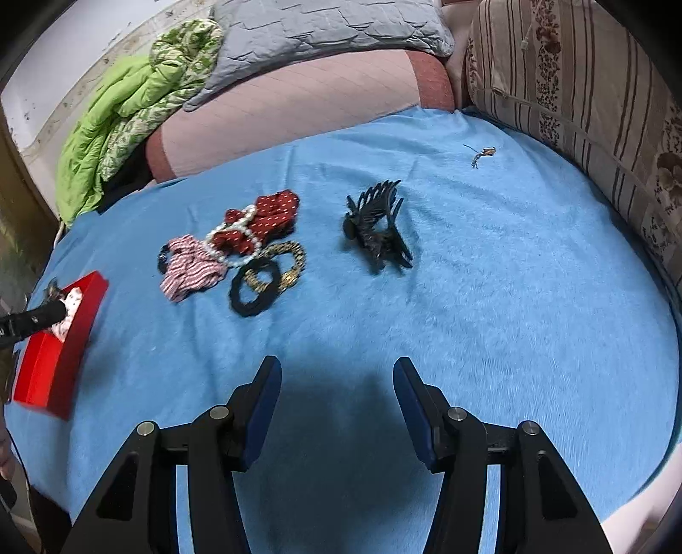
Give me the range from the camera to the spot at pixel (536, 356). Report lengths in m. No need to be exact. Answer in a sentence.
The range from the camera to the spot at pixel (536, 356) is 0.14 metres.

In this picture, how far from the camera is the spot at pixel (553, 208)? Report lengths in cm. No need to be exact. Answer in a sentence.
Relative to the camera, the spot at pixel (553, 208) sits at a depth of 21 centimetres.

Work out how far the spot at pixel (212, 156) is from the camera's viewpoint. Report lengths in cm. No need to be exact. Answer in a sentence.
The distance from the camera to the spot at pixel (212, 156) is 51 centimetres.

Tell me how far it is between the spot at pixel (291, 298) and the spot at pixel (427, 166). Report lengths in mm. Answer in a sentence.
The real-world distance between the spot at pixel (291, 298) and the spot at pixel (427, 166) is approximately 248 millimetres.

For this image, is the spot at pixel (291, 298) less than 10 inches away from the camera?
Yep.

